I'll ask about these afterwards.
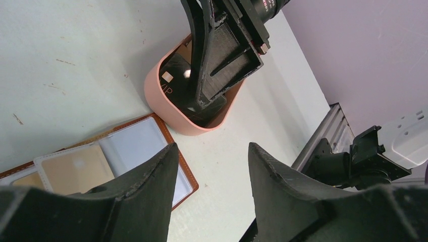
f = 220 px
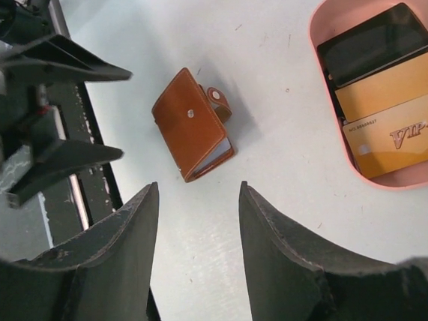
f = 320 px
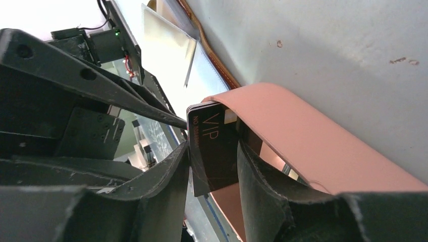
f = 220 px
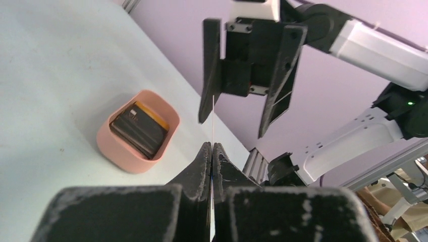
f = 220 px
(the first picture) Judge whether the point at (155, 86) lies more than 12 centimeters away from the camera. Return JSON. {"value": true}
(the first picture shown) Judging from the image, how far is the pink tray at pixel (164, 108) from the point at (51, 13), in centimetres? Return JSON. {"value_cm": 14.4}
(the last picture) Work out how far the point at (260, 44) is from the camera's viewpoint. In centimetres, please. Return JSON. {"value_cm": 25.6}
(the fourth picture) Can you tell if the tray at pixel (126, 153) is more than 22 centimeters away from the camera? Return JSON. {"value": true}
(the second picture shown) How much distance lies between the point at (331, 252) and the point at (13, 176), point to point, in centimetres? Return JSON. {"value_cm": 56.7}
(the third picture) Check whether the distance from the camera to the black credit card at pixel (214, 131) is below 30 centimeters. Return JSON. {"value": true}
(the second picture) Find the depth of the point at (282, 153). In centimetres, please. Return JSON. {"value_cm": 34.3}
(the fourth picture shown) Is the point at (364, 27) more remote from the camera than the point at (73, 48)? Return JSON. {"value": false}
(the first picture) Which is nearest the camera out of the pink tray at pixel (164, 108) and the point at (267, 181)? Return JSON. {"value": "point at (267, 181)"}
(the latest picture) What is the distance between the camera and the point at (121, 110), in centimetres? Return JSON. {"value_cm": 36.1}
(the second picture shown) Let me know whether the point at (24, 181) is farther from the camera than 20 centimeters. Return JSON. {"value": true}
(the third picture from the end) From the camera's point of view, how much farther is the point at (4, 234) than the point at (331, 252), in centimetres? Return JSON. {"value_cm": 42.8}
